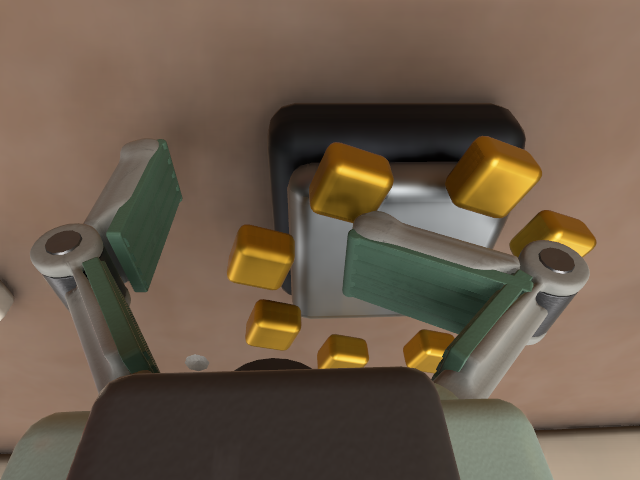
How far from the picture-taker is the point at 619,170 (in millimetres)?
176

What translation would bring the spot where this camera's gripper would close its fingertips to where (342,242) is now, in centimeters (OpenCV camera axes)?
(1.7, 2.1, 0.1)

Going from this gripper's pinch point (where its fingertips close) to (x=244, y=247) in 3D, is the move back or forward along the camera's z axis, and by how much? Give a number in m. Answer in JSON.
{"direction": "back", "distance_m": 0.021}

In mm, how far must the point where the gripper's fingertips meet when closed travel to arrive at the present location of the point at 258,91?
36

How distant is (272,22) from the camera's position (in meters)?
0.127

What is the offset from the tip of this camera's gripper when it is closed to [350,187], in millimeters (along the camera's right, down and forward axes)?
(17, 7, -35)

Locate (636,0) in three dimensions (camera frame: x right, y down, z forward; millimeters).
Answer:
(101, -76, 127)

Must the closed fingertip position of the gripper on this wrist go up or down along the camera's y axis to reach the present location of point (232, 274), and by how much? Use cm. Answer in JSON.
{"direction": "down", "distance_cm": 3.1}

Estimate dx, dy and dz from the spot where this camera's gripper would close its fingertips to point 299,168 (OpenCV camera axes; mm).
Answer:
(3, -2, -9)

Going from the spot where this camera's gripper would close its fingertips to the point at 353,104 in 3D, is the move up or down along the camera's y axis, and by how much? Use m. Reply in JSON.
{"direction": "up", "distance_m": 0.027}

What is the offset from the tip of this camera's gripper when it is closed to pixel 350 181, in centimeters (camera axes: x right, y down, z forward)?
(1.7, 0.6, -3.7)

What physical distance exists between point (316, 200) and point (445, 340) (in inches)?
3.87

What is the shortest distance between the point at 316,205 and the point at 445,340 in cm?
9.7

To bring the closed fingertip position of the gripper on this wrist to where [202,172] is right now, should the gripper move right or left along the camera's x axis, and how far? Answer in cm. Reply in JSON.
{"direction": "left", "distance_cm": 3.9}

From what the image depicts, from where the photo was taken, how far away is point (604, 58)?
140 mm

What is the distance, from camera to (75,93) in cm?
14.0

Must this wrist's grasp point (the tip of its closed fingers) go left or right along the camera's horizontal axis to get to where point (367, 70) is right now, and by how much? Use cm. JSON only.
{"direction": "right", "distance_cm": 2.6}

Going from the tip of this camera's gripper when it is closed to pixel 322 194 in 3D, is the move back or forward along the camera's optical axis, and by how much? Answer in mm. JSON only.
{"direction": "back", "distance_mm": 34}

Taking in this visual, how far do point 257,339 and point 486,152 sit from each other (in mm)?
99

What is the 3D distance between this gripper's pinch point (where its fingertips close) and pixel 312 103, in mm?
29
